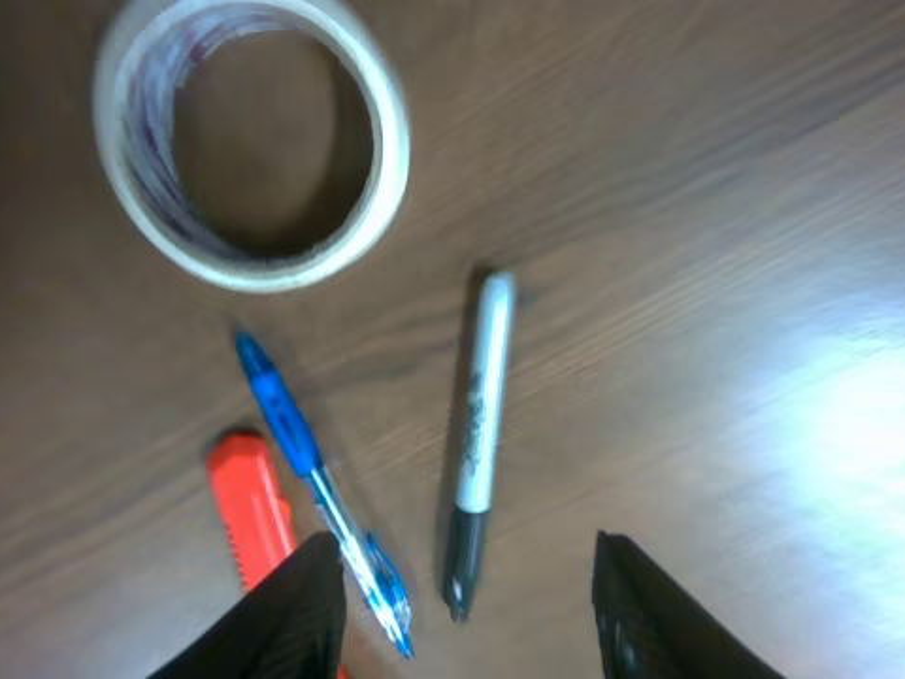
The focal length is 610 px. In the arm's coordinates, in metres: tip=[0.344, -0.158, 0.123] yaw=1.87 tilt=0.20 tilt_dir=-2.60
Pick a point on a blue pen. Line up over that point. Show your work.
Blue pen: pixel (370, 564)
Going straight down, the gripper lands at: (490, 357)
Offset right in the image ≈ -0.046 m
Offset up in the image ≈ -0.087 m
Image right, in the arm's axes = (cos(yaw), sin(yaw)) = (cos(1.87), sin(1.87)) = (-0.295, 0.956)
Image up, in the arm's axes = (-sin(yaw), cos(yaw)) = (-0.956, -0.295)
Move = offset right × image right + offset up × image up = -0.046 × (-0.295, 0.956) + (-0.087) × (-0.956, -0.295) = (0.097, -0.018) m
New position = tip + move = (0.344, -0.158) + (0.097, -0.018) = (0.441, -0.176) m
Distance to move = √(0.097² + (-0.018)²) = 0.099 m
Lined up before moving (within 0.02 m)? 0.099 ≥ 0.02, so no
